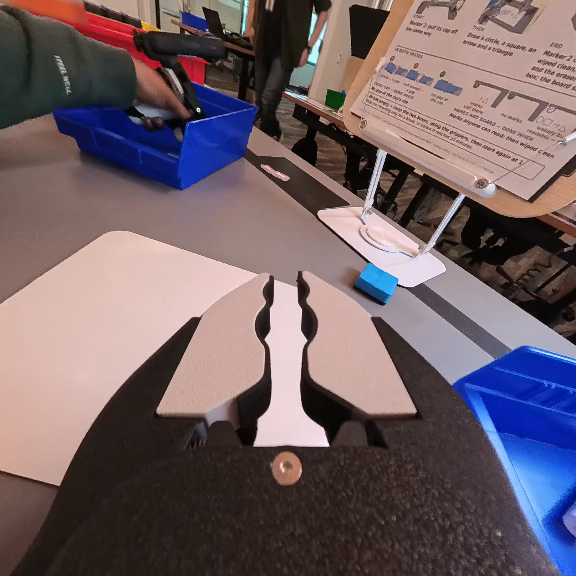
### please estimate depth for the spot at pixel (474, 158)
Somewhere near 0.309 m.

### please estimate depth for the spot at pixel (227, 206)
Somewhere near 0.420 m.

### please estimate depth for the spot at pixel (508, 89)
Somewhere near 0.290 m.

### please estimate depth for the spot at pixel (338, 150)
Somewhere near 4.064 m.

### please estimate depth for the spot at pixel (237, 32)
Somewhere near 5.033 m.

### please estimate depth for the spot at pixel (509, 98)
Somewhere near 0.290 m.

